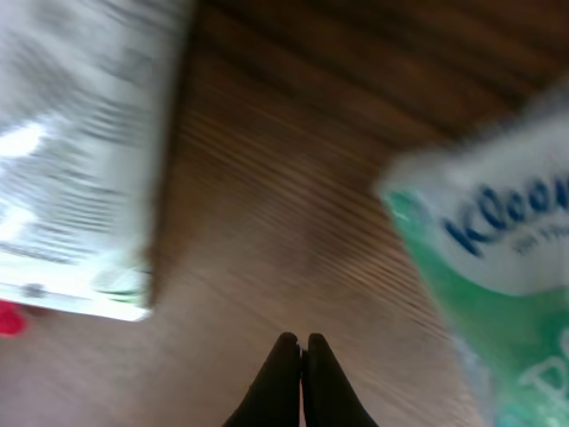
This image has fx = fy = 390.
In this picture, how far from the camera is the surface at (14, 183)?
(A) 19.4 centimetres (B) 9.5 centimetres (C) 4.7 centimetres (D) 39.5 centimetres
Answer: B
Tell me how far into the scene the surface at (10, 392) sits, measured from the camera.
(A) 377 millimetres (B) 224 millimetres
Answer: B
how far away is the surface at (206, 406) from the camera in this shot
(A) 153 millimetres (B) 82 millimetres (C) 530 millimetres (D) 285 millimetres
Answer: A
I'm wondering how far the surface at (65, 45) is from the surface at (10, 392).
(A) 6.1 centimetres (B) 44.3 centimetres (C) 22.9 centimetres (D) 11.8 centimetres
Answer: C
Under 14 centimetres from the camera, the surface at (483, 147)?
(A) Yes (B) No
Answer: A
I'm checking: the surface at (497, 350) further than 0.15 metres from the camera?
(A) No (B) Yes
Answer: A
